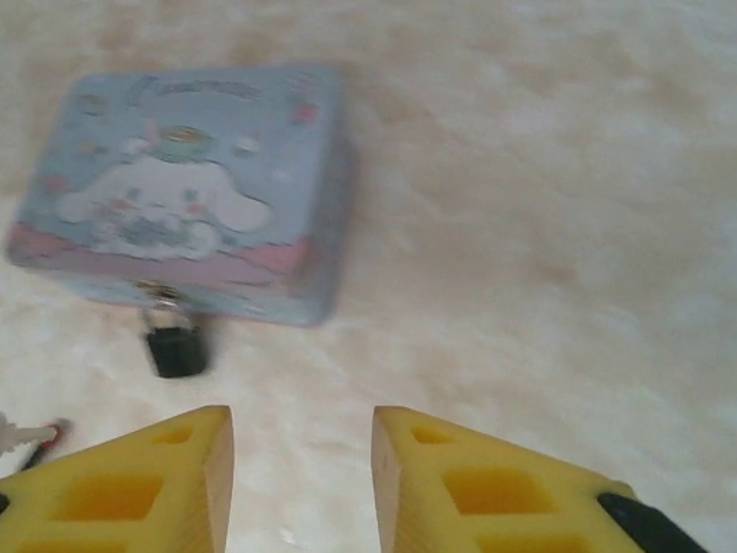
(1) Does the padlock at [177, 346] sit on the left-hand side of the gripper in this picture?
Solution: yes
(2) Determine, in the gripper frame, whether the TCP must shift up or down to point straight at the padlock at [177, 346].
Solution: down
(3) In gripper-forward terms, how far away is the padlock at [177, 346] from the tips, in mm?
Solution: ~185 millimeters
